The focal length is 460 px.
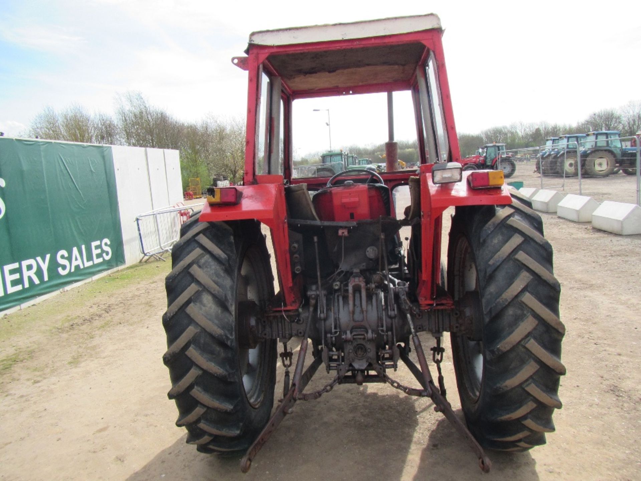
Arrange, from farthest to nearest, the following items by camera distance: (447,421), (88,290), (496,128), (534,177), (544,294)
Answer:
(496,128) → (534,177) → (88,290) → (447,421) → (544,294)

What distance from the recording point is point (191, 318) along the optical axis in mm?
2523

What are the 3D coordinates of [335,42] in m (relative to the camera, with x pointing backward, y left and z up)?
(-3.04, -0.10, 1.30)

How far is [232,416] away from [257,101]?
2.09 metres

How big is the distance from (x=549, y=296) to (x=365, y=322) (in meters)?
1.07

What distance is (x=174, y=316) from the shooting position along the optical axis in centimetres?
254

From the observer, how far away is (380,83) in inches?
169

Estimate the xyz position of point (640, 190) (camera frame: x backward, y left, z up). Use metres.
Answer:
(-10.73, -7.41, 1.15)

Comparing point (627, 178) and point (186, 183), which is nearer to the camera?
point (627, 178)

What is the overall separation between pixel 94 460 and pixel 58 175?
7008 millimetres

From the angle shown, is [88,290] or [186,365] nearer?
[186,365]

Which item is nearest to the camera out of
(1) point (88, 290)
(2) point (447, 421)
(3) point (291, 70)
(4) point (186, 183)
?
(2) point (447, 421)

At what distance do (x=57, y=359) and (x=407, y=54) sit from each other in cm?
485

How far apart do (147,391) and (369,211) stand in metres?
2.58

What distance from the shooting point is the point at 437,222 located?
8.73 ft

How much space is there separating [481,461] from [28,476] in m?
2.84

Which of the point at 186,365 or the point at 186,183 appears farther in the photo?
the point at 186,183

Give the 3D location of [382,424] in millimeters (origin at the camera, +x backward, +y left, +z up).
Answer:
(-3191, -426, -1265)

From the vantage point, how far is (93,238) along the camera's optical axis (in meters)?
9.50

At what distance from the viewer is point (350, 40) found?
3000 millimetres

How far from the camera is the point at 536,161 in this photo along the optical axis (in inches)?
1208

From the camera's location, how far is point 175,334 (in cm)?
254

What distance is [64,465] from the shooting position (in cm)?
311
